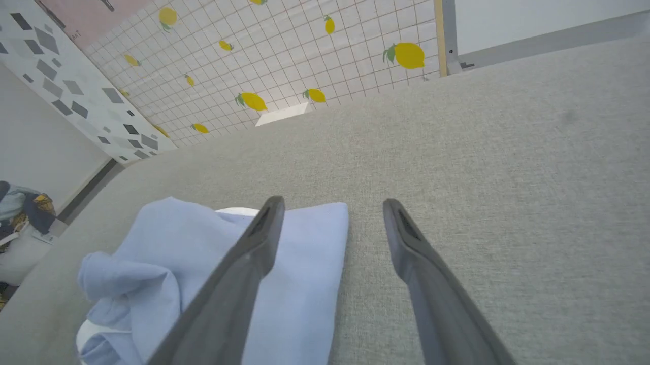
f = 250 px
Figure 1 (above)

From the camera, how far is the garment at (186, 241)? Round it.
About 22 centimetres.

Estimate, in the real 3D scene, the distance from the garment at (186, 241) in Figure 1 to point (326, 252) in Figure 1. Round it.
Estimated: 13 centimetres.

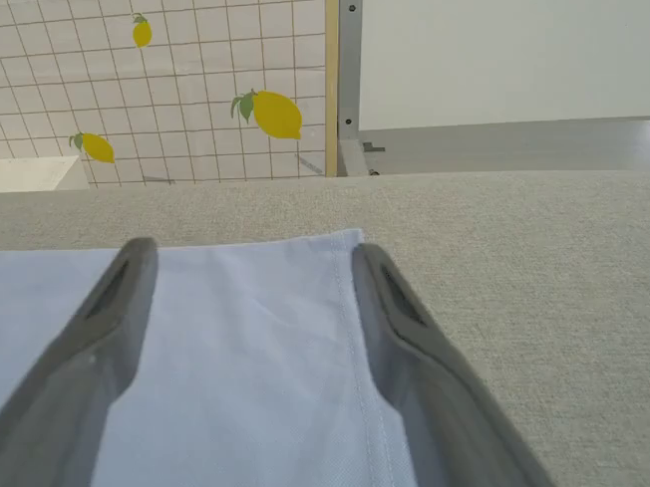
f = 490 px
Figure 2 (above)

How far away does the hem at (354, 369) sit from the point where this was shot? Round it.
23 centimetres.

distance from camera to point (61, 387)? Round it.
Close to 7 centimetres.

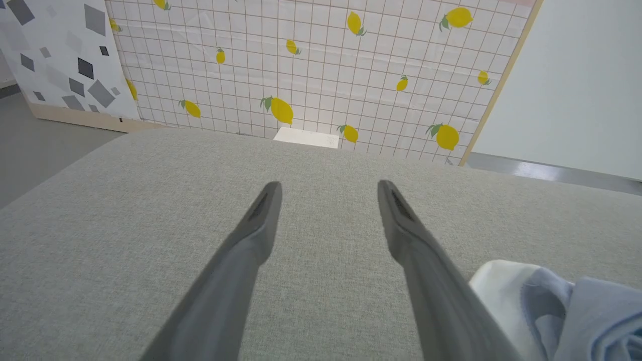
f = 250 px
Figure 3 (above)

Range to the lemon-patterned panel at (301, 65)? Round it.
Roughly 79 centimetres.

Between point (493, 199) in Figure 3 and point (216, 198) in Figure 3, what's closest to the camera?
It's point (216, 198) in Figure 3.

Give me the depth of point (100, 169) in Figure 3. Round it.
I'd estimate 30 centimetres.

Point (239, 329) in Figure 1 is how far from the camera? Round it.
Around 6 centimetres.

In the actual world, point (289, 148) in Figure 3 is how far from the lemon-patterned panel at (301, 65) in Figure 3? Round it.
The distance is about 51 centimetres.

